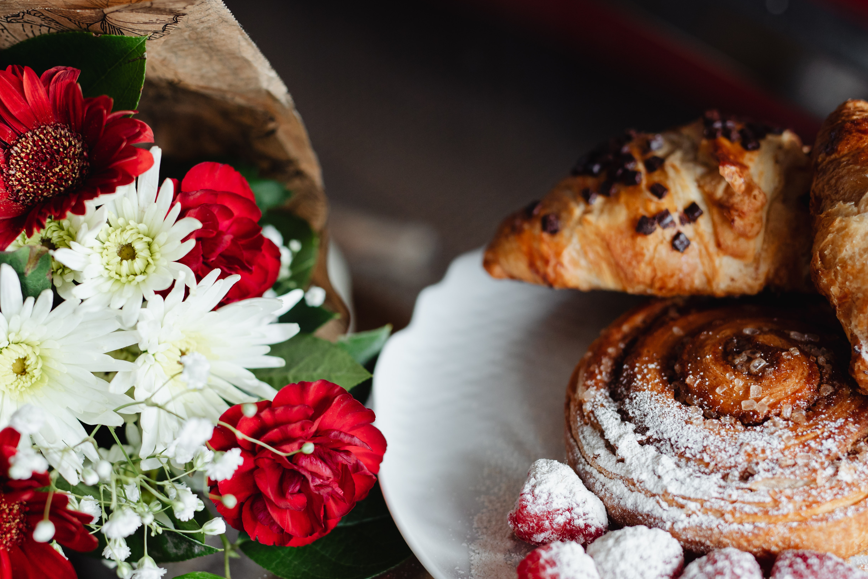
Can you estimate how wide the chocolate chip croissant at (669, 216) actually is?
About 0.054 m
